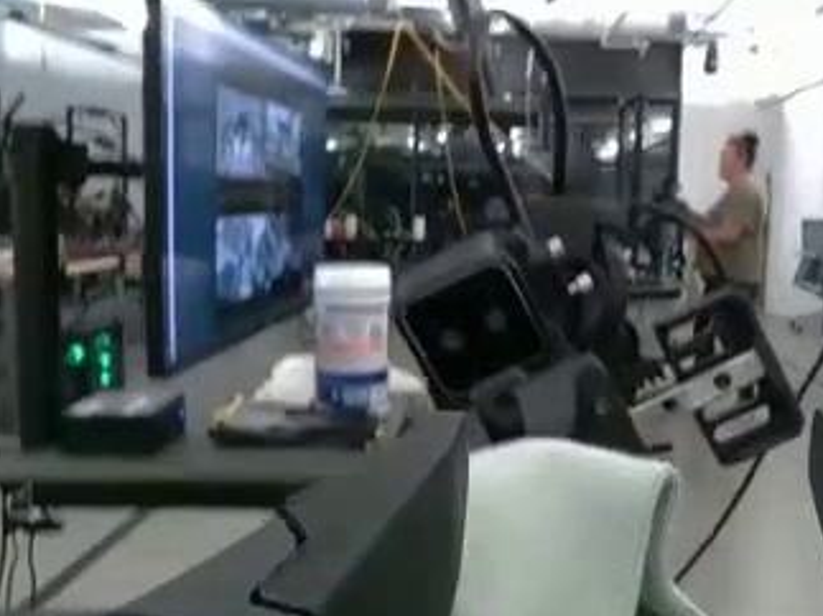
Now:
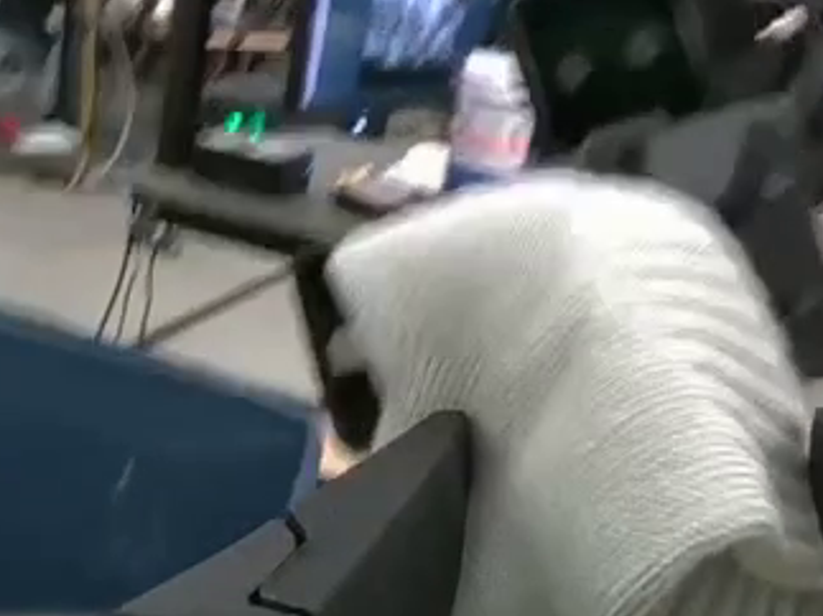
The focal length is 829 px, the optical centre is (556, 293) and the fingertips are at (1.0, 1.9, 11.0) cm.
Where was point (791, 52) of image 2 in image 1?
[588, 299]
